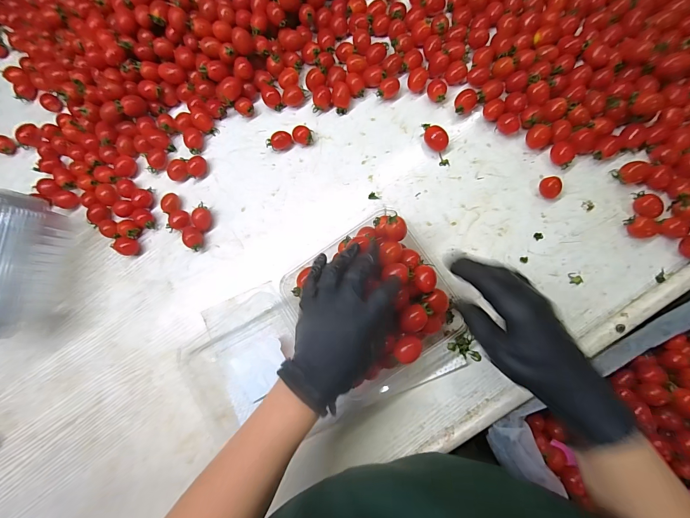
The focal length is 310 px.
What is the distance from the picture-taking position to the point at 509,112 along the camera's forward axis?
407mm

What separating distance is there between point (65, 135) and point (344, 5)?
45.2 cm

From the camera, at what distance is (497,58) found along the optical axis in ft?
1.366

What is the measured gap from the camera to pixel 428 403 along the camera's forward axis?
38.1 cm

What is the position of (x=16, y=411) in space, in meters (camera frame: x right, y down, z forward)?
(-0.484, 0.225, 0.457)

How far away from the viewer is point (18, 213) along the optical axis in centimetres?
36.6

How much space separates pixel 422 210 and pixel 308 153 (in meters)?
0.180

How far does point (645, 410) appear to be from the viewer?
1.144 feet

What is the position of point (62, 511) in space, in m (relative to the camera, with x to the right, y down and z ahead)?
(-0.389, 0.347, 0.426)

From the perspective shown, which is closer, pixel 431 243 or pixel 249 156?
pixel 431 243

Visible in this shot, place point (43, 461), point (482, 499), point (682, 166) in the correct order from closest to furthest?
point (482, 499) → point (682, 166) → point (43, 461)

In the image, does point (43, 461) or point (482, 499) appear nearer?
point (482, 499)

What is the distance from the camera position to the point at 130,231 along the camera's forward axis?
437mm

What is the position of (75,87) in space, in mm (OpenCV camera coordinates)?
(-383, -243, 439)

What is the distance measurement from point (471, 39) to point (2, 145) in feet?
2.327

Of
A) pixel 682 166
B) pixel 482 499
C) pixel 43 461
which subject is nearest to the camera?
pixel 482 499

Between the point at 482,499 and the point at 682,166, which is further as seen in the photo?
the point at 682,166

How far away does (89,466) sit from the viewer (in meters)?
0.429

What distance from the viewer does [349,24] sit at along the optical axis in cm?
44.4

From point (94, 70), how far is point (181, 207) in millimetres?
227

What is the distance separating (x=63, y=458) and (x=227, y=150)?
496mm

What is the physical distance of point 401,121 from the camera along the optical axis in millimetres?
435

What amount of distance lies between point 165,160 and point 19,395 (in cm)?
40.7
